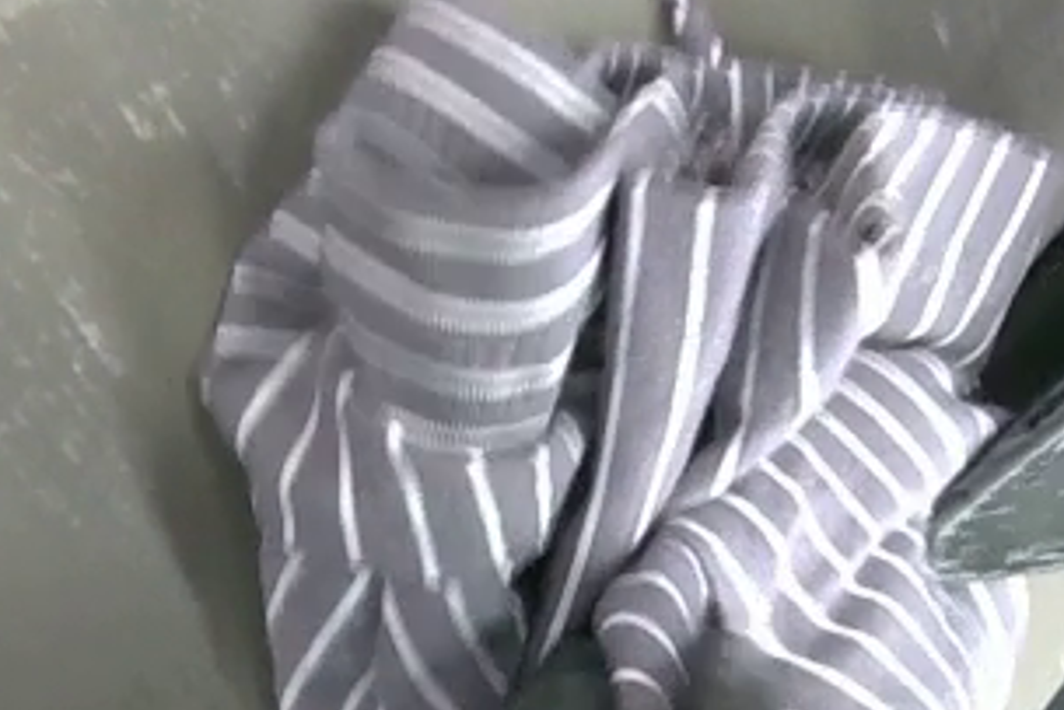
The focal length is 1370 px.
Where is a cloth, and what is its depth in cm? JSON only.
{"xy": [600, 341], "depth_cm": 14.1}
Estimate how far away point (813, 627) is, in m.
0.15
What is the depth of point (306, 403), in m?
0.13
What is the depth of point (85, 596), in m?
0.13
